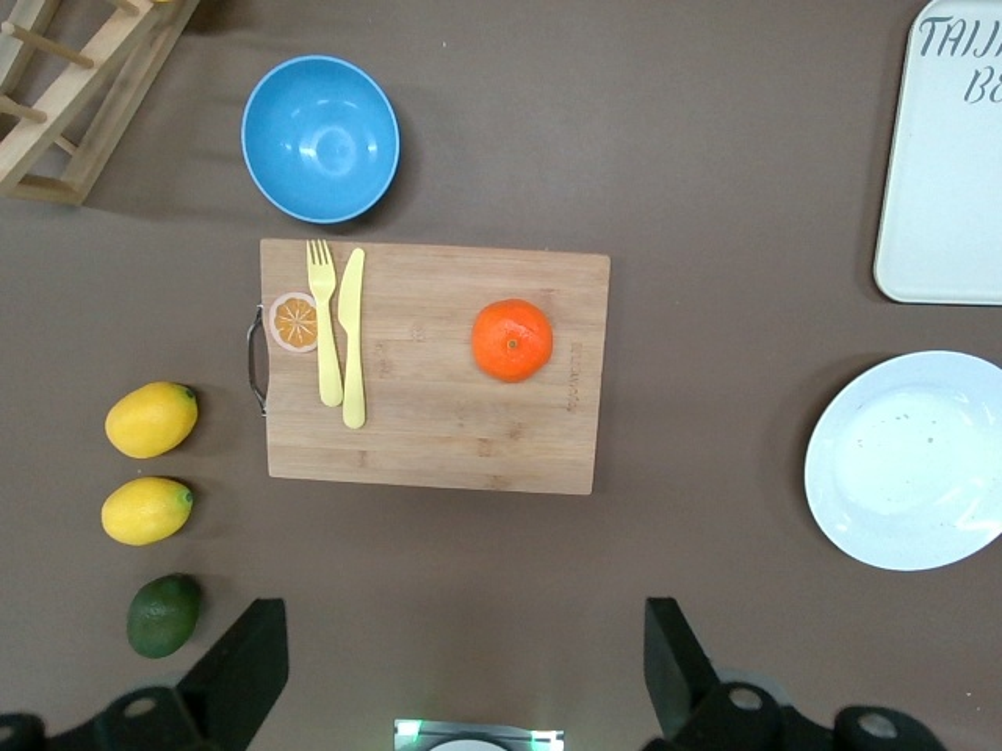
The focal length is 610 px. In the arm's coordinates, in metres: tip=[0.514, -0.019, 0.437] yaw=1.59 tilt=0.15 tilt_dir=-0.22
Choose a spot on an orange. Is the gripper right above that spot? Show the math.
Orange: at (512, 335)
Where the gripper would land: (509, 351)
Gap right in the image ~ 0.003 m
Gap up in the image ~ 0.014 m
Image right, in the arm's axes = (cos(yaw), sin(yaw)) = (cos(1.59), sin(1.59)) = (-0.019, 1.000)
Image up, in the arm's axes = (-sin(yaw), cos(yaw)) = (-1.000, -0.019)
Move = gap right * image right + gap up * image up = 0.003 * (-0.019, 1.000) + 0.014 * (-1.000, -0.019) = (-0.014, 0.003) m
Target = tip + move = (0.514, -0.019) + (-0.014, 0.003) = (0.500, -0.016) m
Length of the move = sqrt((-0.014)**2 + 0.003**2) = 0.014 m
Lined up (within 0.02 m)? 0.014 < 0.02, so yes
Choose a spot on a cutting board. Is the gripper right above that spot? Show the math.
Cutting board: at (446, 426)
Where the gripper would land: (509, 351)
Gap right in the image ~ -0.066 m
Gap up in the image ~ -0.086 m
Image right, in the arm's axes = (cos(yaw), sin(yaw)) = (cos(1.59), sin(1.59)) = (-0.019, 1.000)
Image up, in the arm's axes = (-sin(yaw), cos(yaw)) = (-1.000, -0.019)
Move = gap right * image right + gap up * image up = -0.066 * (-0.019, 1.000) + (-0.086) * (-1.000, -0.019) = (0.087, -0.064) m
Target = tip + move = (0.514, -0.019) + (0.087, -0.064) = (0.601, -0.083) m
Length of the move = sqrt(0.087**2 + (-0.064)**2) = 0.108 m
Lined up (within 0.02 m)? 0.108 >= 0.02, so no
